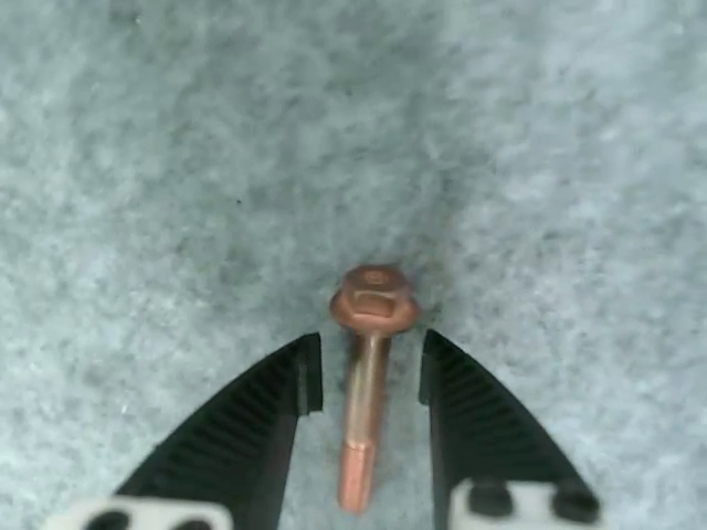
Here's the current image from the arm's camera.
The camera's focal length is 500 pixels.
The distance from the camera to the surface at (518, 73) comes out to 10.8 cm.
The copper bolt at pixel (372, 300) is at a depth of 10.5 cm.
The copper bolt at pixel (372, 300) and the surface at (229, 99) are 5.4 cm apart.
